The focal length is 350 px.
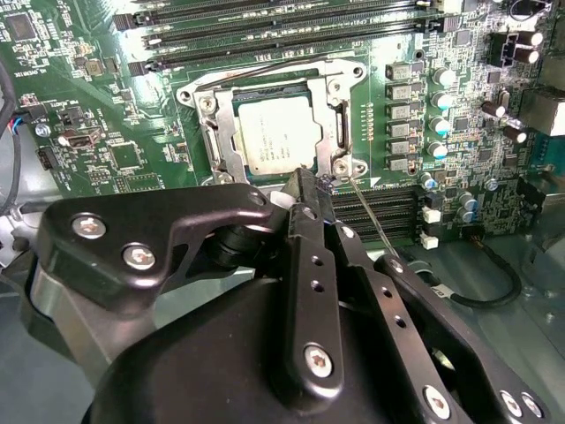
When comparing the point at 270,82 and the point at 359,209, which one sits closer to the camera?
the point at 270,82

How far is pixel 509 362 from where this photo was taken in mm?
165

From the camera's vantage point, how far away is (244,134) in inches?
7.65

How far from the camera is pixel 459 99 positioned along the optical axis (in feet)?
0.63

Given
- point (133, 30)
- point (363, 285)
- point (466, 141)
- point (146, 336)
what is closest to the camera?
point (146, 336)

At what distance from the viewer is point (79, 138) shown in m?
0.19

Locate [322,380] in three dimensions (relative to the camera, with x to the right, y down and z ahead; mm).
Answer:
(7, 30, 61)

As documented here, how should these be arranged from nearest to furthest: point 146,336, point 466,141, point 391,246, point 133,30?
point 146,336 < point 133,30 < point 466,141 < point 391,246

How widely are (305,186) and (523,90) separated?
0.464 ft

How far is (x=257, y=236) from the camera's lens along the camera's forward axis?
0.366 feet

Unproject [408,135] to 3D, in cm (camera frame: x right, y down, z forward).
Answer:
(7.3, -4.3, 20.0)

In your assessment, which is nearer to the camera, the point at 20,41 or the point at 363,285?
the point at 363,285

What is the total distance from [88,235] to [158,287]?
0.02 metres

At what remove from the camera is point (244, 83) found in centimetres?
18.5

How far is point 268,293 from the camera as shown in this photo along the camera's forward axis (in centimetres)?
8.5

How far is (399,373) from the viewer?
69 millimetres

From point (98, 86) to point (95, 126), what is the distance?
0.077 feet

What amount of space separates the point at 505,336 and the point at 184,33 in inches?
8.82

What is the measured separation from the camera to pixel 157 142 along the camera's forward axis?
0.20m

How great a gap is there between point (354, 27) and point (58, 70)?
157mm

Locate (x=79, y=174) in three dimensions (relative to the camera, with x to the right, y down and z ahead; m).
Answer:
(-0.125, -0.022, 0.215)
